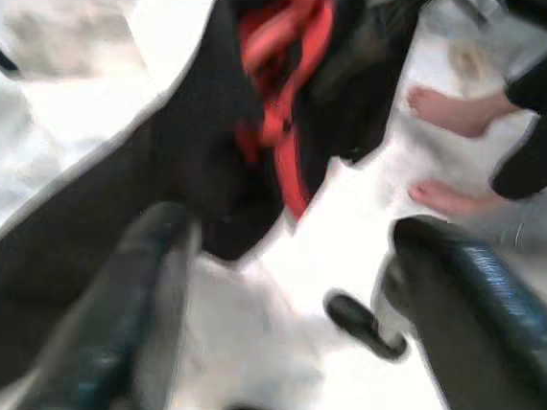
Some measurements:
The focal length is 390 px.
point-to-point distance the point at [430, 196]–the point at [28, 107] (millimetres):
1014
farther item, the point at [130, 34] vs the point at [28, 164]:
point at [130, 34]
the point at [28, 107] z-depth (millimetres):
926
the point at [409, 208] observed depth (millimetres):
986
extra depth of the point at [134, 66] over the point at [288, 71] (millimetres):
821
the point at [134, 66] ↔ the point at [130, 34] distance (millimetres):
114
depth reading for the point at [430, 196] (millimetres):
982
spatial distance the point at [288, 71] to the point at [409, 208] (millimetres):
868
